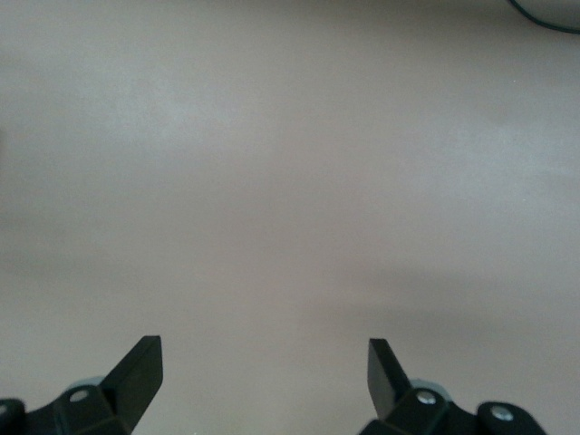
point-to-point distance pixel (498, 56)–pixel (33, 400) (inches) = 38.7
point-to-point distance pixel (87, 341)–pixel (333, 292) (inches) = 17.2
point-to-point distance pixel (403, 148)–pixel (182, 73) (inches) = 14.8
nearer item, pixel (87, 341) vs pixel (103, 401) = pixel (103, 401)
